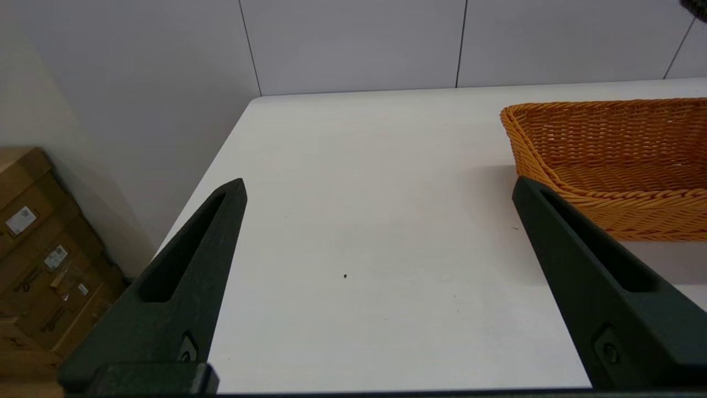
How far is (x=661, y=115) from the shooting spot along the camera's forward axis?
436mm

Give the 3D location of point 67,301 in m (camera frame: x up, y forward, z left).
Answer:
(-0.277, 0.999, 0.827)

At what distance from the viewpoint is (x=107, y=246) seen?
3.691 ft

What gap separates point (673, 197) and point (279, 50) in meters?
0.63

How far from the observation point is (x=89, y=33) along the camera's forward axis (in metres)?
0.67

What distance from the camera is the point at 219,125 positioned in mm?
787

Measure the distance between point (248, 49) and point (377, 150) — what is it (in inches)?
13.60

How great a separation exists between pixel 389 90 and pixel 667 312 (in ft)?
2.31

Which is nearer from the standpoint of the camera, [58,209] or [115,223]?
[58,209]

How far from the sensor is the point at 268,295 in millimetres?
352

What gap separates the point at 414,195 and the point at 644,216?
0.778 feet

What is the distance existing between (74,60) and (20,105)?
0.23 metres

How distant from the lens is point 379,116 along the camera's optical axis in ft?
2.09

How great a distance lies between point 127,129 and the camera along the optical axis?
2.624 ft

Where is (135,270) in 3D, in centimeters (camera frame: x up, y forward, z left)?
(-22.8, 120.7, 76.3)

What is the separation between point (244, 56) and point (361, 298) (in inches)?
21.93

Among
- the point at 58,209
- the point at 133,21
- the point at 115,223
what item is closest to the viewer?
the point at 133,21

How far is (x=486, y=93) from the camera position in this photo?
0.69 meters

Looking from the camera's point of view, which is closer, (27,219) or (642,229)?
(642,229)

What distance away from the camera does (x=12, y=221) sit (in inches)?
32.59

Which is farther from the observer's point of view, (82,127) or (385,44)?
(82,127)

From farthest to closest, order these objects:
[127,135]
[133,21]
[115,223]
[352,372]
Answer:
[115,223], [127,135], [133,21], [352,372]

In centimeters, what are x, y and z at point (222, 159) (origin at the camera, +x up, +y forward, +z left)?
(6.9, 55.2, 21.1)
